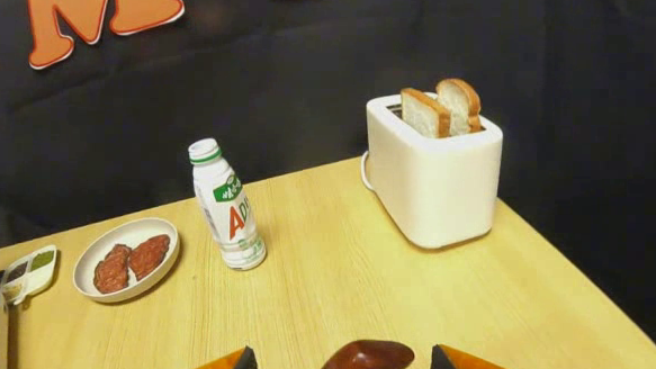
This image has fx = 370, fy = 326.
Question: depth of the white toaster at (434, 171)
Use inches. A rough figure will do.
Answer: about 15 inches

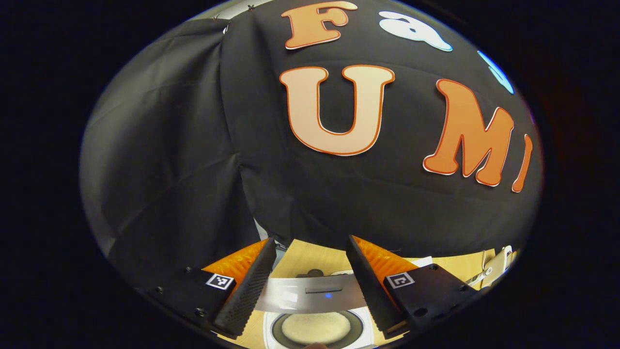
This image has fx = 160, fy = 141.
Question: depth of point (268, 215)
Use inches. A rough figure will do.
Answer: about 34 inches

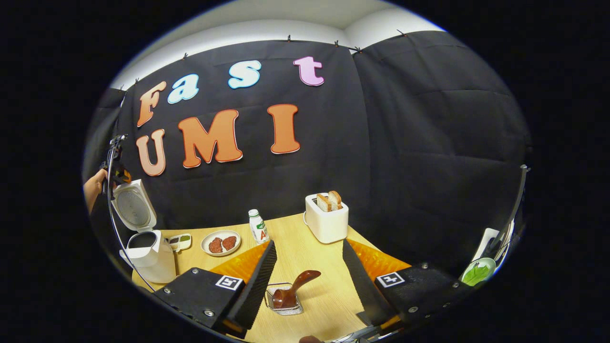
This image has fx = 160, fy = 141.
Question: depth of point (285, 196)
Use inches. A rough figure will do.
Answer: about 36 inches

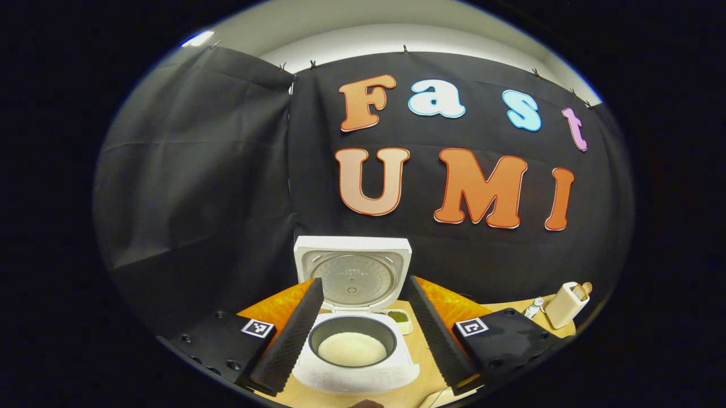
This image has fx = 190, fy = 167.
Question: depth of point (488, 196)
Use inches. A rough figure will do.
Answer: about 21 inches

